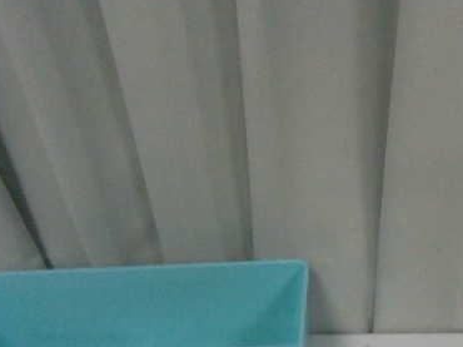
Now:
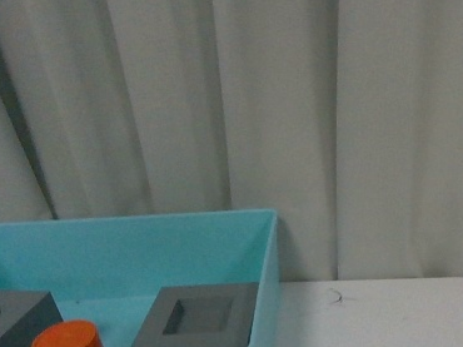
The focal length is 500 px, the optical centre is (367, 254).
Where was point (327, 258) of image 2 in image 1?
[362, 309]
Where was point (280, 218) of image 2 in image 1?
[312, 270]
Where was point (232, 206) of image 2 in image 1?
[254, 252]
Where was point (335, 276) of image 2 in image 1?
[370, 328]
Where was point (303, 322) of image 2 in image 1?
out of view
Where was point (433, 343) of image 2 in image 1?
out of view
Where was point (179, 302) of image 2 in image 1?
out of view
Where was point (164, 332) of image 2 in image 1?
out of view
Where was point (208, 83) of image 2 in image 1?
[229, 115]
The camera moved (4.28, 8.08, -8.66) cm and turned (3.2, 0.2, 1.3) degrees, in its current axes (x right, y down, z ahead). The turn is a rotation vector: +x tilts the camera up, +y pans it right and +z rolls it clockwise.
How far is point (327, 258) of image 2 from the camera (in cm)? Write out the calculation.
Same point in image 1: (362, 309)
Lens distortion: small
Without the rotation = (362, 309) rotated by (-3.2, -0.2, -1.3) degrees = (362, 338)
Parallax in y = 338 - 258 = 80 px
Pixels from centre = 338 - 254 = 84 px
Depth = (focal length * move down - pixels from centre * move ahead) / parallax = (500 * 8.08 - 84 * (-8.66)) / 80 = (4040 - (-727.44)) / 80 = 4767.44 / 80 = 59.6 cm
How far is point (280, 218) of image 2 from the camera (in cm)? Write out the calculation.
Same point in image 1: (312, 270)
Lens distortion: small
Without the rotation = (312, 270) rotated by (-3.2, -0.2, -1.3) degrees = (311, 299)
Parallax in y = 299 - 218 = 81 px
Pixels from centre = 299 - 254 = 45 px
Depth = (focal length * move down - pixels from centre * move ahead) / parallax = (500 * 8.08 - 45 * (-8.66)) / 81 = (4040 - (-389.7)) / 81 = 4429.7 / 81 = 54.7 cm
